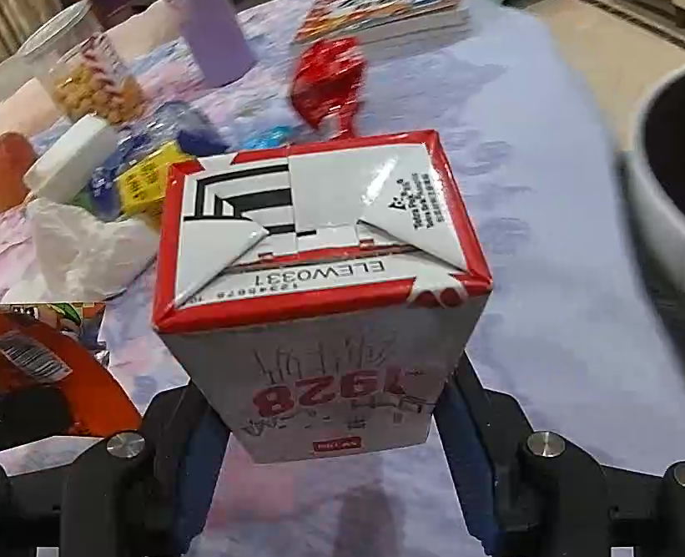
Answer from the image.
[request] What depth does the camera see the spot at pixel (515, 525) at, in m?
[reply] 0.070
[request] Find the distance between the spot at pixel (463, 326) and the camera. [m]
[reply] 0.077
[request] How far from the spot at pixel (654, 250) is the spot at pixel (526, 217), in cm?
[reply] 6.1
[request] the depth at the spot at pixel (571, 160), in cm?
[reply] 22.8
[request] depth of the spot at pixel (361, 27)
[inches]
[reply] 16.0
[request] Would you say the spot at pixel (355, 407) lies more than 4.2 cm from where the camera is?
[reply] yes
